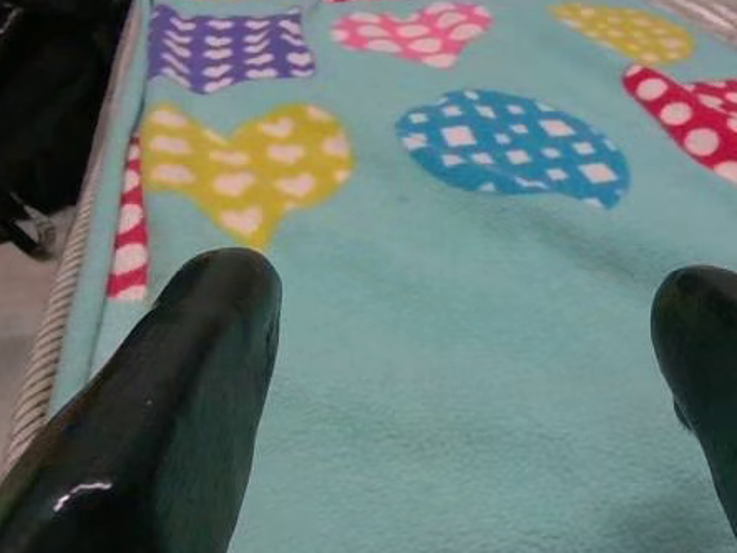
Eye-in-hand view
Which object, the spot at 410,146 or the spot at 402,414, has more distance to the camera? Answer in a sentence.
The spot at 410,146 is deeper.
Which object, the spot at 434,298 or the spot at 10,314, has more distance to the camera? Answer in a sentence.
The spot at 10,314 is deeper.
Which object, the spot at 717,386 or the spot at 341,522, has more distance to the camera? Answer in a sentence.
The spot at 341,522 is deeper.
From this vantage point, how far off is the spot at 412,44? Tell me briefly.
Roughly 49.3 centimeters.
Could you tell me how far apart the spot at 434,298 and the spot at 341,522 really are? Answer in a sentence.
They're about 10.4 centimeters apart.
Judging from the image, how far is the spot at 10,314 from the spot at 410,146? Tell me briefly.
Around 69.2 centimeters.
